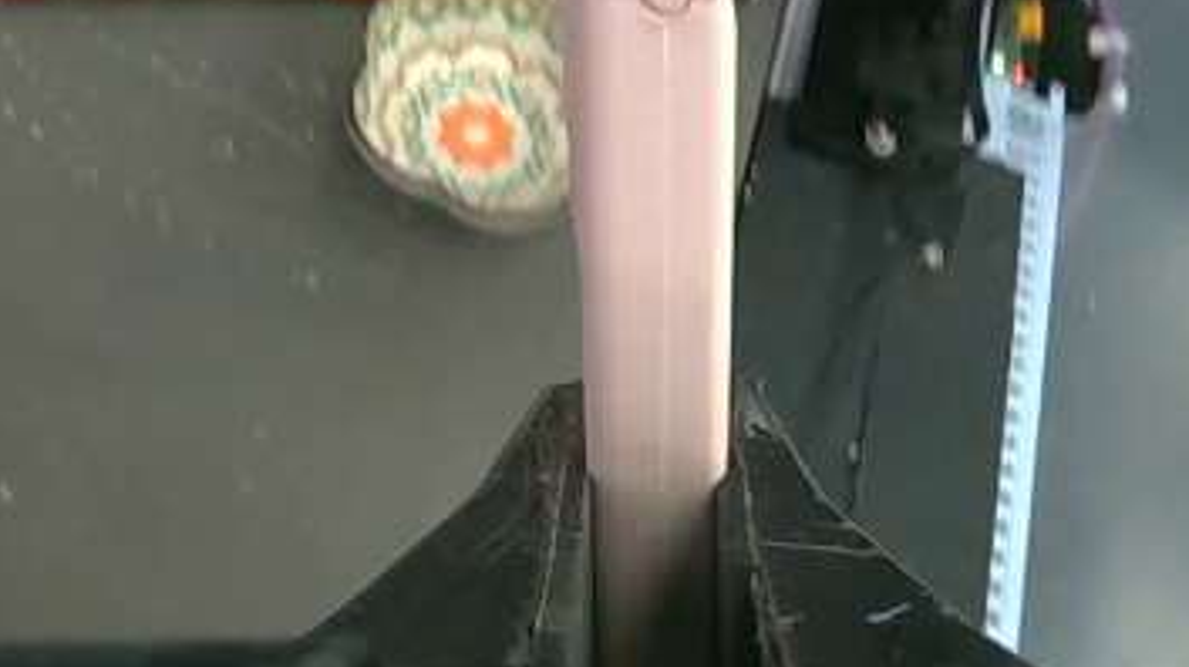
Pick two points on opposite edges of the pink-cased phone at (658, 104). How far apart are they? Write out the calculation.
Physical size ≈ 1.2 cm
Edge pixels: (569, 107), (734, 103)
Size in pixels = sqrt((734 - 569)^2 + (107 - 103)^2) = 165 px
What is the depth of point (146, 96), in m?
0.45
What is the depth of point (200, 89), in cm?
45.6
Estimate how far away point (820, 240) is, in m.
0.50
